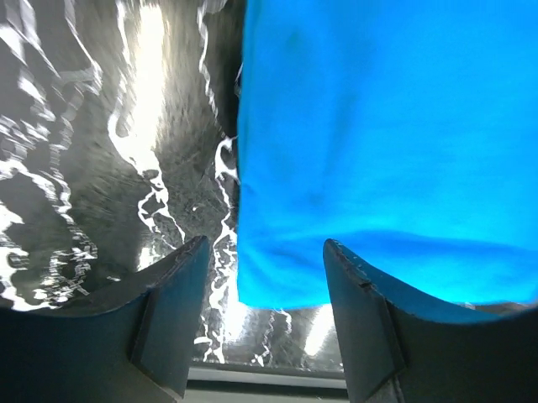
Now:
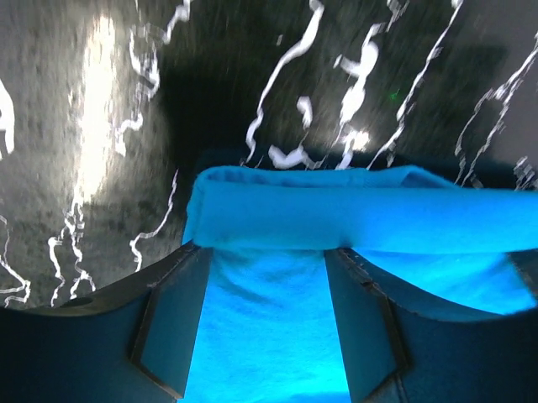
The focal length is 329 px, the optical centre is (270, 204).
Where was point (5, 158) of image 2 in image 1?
out of view
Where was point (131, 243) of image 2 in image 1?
[198, 15]
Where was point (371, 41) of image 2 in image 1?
out of view
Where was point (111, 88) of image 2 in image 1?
out of view
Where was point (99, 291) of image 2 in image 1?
on the gripper
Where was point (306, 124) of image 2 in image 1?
out of view
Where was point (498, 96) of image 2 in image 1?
out of view
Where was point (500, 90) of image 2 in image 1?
out of view
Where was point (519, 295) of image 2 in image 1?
out of view
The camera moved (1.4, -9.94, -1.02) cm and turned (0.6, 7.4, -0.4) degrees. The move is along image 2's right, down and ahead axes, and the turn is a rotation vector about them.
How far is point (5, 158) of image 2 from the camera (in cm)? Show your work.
Match in image 1: out of view, so can't triangulate
Estimated depth ~ 12.0 cm
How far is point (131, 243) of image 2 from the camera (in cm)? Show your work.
Match in image 1: (198, 15)
Lens distortion: small
Without the rotation = (198, 15) rotated by (-0.6, -7.4, 0.4) degrees = (154, 12)
Shift in y = 12 - 243 = -231 px
Pixels from centre = 12 - 204 = -192 px
Depth = (focal length * move down - pixels from centre * move ahead) / shift = (329 * (-9.94) - (-192) * (-1.02)) / (-231) = (-3270.26 - 195.84) / (-231) = -3466.1 / (-231) = 15.0 cm
